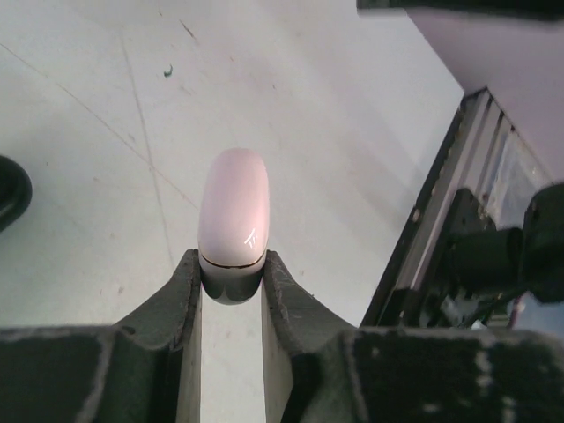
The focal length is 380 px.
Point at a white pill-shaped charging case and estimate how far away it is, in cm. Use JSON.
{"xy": [233, 211], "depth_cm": 12.0}
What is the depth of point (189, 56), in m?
0.297
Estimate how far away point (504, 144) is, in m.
0.536
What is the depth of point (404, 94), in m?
0.441
